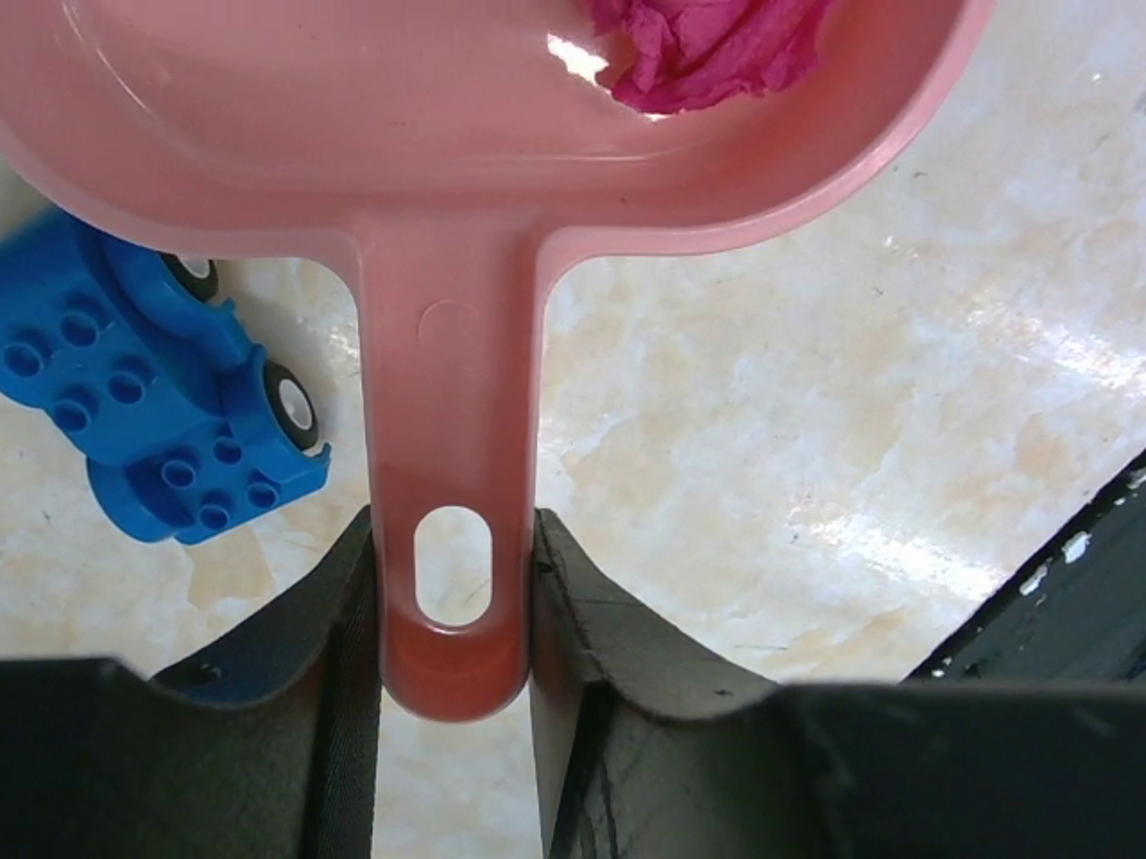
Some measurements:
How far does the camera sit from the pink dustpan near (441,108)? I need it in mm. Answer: 124 millimetres
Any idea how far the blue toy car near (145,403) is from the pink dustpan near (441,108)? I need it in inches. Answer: 4.0 inches
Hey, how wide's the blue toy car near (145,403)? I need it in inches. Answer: 1.8 inches
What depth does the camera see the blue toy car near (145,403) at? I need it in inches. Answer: 7.2 inches
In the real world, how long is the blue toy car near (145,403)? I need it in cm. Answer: 9.1 centimetres
